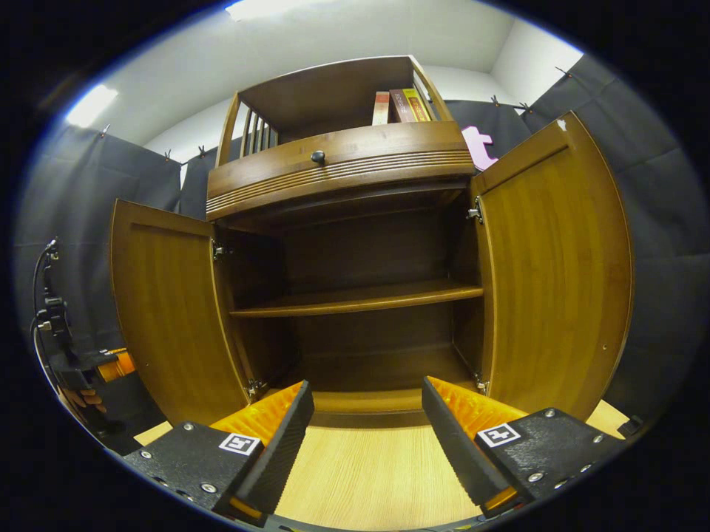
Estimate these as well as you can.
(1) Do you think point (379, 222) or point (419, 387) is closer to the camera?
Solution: point (419, 387)
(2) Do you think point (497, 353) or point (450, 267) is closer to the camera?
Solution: point (497, 353)
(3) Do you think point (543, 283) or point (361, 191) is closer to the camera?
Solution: point (543, 283)
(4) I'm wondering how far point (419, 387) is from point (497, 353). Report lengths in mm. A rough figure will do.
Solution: 270
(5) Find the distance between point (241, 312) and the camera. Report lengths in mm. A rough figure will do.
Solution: 475
